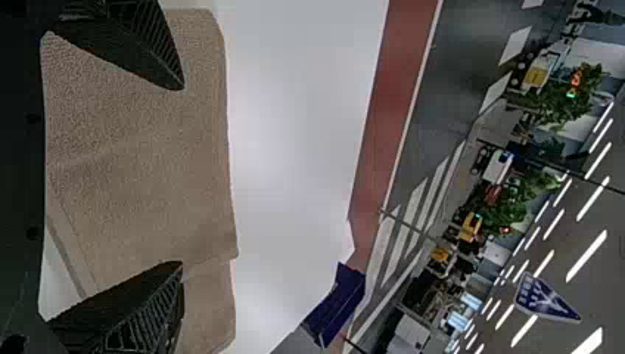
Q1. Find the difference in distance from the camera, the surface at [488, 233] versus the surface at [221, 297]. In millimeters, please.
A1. 8765

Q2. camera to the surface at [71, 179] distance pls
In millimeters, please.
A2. 251

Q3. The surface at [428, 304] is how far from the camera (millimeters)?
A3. 8457

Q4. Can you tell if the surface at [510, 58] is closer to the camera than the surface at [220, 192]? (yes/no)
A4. No.

